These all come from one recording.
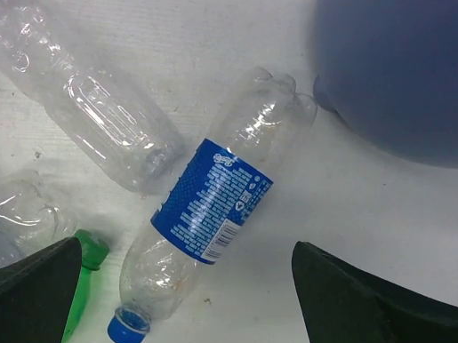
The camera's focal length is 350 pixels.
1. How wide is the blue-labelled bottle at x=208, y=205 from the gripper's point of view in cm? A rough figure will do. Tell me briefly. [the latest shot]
Around 6cm, I'd say.
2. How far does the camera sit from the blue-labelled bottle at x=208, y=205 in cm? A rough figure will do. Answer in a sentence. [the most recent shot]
I'd say 24cm.
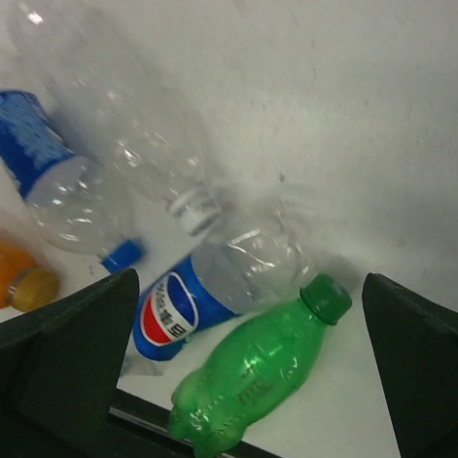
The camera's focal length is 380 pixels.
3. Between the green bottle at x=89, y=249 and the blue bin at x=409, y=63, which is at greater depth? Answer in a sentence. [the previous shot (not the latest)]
The green bottle is the farther one.
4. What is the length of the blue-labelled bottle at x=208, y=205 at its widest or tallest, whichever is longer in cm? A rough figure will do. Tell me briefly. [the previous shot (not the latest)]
around 25cm
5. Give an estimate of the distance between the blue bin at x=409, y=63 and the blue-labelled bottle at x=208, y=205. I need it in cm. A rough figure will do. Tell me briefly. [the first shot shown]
Around 14cm.
